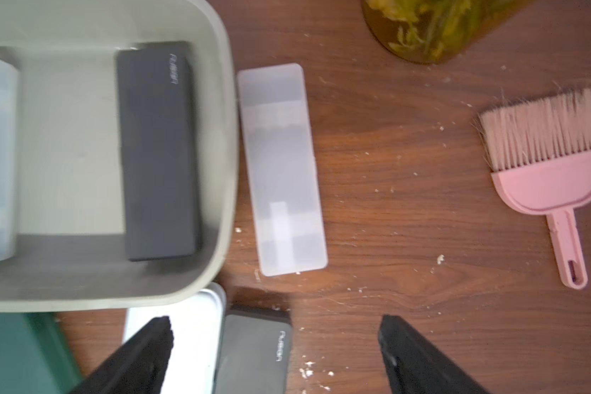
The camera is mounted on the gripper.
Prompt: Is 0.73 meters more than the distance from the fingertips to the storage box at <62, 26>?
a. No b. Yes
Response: b

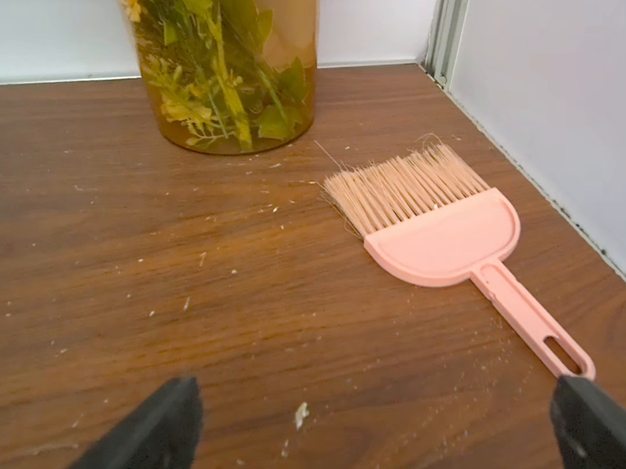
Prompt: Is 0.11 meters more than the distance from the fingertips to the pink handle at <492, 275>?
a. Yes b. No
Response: b

